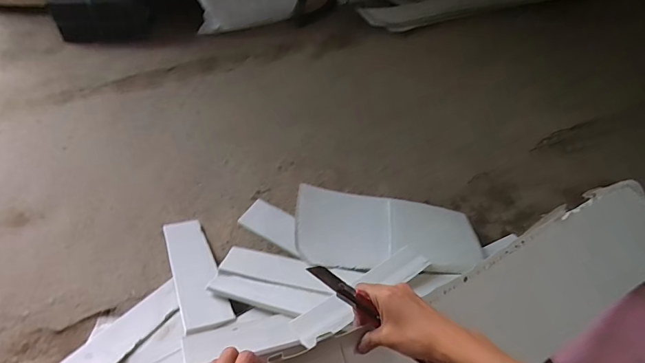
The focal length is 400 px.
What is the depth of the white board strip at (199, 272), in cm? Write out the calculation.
Endpoints: (184, 221), (210, 328)
Real size ≈ 20.4 cm
Apparent size = sqrt((210 - 184)^2 + (328 - 221)^2) = 110 px
Distance from the camera = focal length * real size / apparent size = 400 * 20.4 / 110 = 74.2 cm
